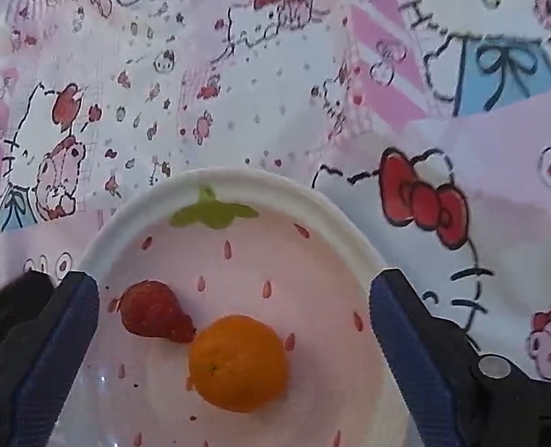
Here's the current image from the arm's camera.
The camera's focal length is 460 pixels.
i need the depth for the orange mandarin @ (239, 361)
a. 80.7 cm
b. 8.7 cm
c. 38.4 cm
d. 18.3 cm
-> d
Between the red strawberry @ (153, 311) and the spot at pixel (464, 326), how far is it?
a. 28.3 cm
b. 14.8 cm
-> b
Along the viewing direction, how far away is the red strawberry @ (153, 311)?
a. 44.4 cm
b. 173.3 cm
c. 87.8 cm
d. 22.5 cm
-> d
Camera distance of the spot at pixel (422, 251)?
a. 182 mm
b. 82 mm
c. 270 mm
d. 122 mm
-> a
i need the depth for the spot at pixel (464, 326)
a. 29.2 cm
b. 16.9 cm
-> b
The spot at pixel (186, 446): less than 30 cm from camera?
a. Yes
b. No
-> a
